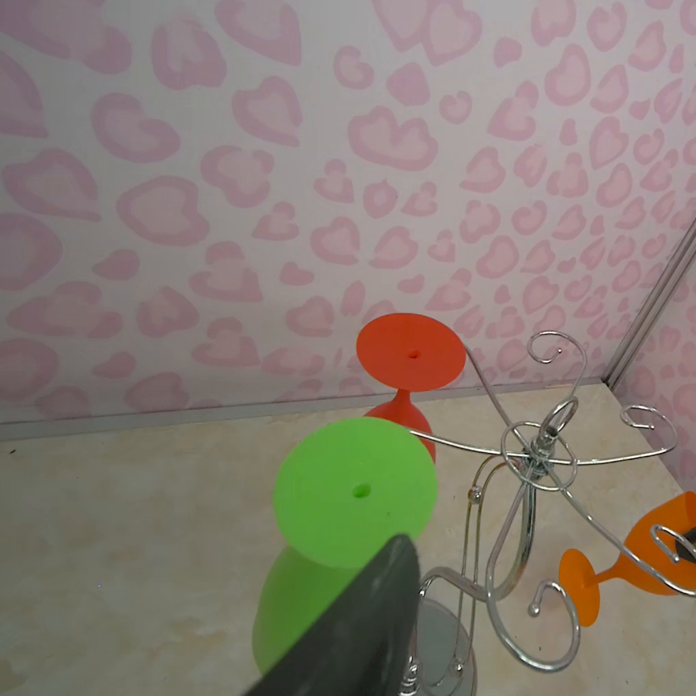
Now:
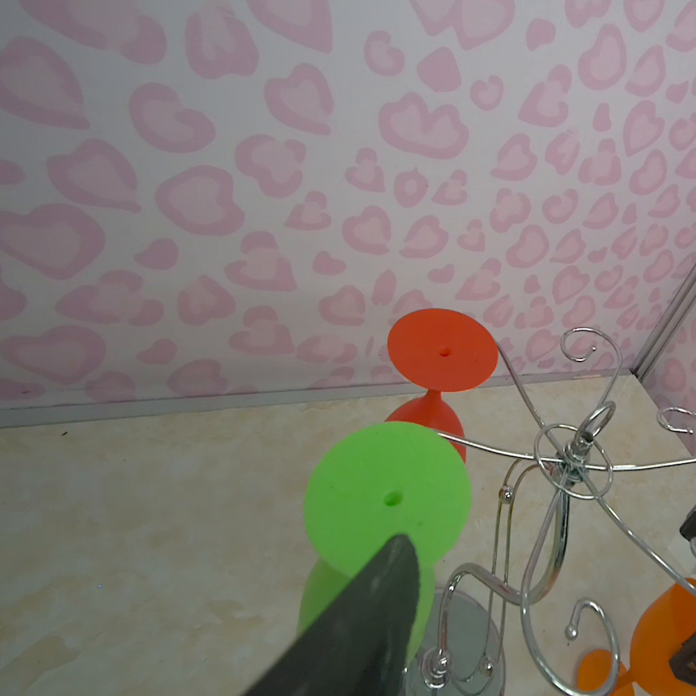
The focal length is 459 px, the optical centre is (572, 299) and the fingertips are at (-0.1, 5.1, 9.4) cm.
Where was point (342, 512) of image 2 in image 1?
[311, 504]
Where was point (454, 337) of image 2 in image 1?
[422, 340]
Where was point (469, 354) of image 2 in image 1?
[438, 356]
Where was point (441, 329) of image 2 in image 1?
[409, 332]
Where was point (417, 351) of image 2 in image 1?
[385, 353]
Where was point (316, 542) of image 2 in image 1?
[286, 532]
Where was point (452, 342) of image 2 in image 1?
[420, 345]
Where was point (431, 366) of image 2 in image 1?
[400, 367]
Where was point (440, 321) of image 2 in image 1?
[409, 324]
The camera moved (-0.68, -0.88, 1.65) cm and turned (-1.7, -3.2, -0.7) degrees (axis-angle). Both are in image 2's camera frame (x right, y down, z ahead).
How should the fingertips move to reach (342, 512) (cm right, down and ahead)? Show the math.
Same point in image 1: (311, 504)
Lens distortion: small
With the camera's turn undone = (311, 504) rotated by (1.7, 3.2, 0.7) degrees = (345, 479)
Shift in y = 479 - 512 = -33 px
Pixels from centre = 479 - 299 = 180 px
Depth = (focal length × move down - pixels from centre × move ahead) / shift = (459 × (-0.88) - 180 × 1.65) / (-33) = (-403.92 - 297) / (-33) = -700.92 / (-33) = 21.2 cm
Right of the camera ≈ -10.6 cm
Down from the camera ≈ 9.2 cm
Offset = (right, down, depth) - fingertips = (-10.6, 9.2, 21.2) - (-0.1, 5.1, 9.4) = (-10.5, 4.1, 11.8) cm
Would the fingertips close on that exact spot? no
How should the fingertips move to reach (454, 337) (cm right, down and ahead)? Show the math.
Same point in image 1: (422, 340)
Lens distortion: small
With the camera's turn undone = (422, 340) rotated by (1.7, 3.2, 0.7) degrees = (450, 324)
Shift in y = 324 - 337 = -13 px
Pixels from centre = 324 - 299 = 25 px
Depth = (focal length × move down - pixels from centre × move ahead) / shift = (459 × (-0.88) - 25 × 1.65) / (-13) = (-403.92 - 41.25) / (-13) = -445.17 / (-13) = 34.2 cm
Right of the camera ≈ -8.8 cm
Down from the camera ≈ 2.6 cm
Offset = (right, down, depth) - fingertips = (-8.8, 2.6, 34.2) - (-0.1, 5.1, 9.4) = (-8.7, -2.5, 24.8) cm
Would the fingertips close on that exact spot? no
